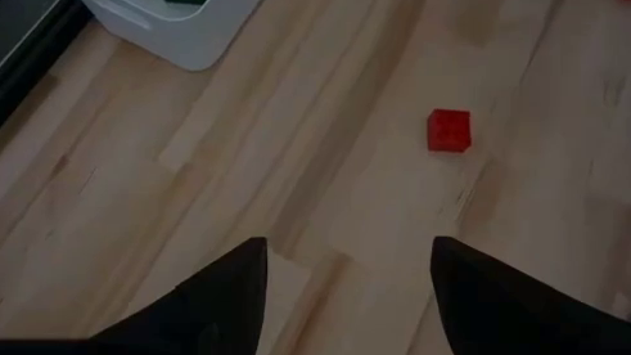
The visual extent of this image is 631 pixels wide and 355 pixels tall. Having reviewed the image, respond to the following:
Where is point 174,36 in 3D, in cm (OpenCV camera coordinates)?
(-11.1, -11.1, 32.9)

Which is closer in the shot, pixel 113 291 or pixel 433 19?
pixel 113 291

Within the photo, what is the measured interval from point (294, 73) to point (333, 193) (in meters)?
0.120

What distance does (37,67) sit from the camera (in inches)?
14.43

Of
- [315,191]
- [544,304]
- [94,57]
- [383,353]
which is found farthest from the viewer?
[94,57]

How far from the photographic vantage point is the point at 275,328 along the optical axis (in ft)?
1.041

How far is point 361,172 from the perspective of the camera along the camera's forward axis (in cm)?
36.1

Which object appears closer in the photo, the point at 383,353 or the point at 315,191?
the point at 383,353

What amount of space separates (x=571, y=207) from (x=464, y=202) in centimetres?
9.6

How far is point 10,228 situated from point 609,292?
0.493 m

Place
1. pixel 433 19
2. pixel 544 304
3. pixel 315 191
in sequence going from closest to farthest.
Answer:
pixel 544 304 → pixel 315 191 → pixel 433 19

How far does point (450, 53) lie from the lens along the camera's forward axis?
1.328 feet

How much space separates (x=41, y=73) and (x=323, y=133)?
0.258 m

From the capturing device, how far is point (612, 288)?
34.1 centimetres

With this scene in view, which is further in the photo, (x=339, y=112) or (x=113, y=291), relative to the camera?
(x=339, y=112)

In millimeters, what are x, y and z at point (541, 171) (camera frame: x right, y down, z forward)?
(203, -5, 371)

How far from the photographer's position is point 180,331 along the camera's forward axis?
6.0cm

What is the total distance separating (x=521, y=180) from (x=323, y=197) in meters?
0.177

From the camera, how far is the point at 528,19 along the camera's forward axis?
0.423 metres

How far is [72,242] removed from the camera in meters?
0.330

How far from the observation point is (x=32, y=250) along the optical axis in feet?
1.071

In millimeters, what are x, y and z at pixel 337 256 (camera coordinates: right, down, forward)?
(18, 64, 337)

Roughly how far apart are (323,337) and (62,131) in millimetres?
281
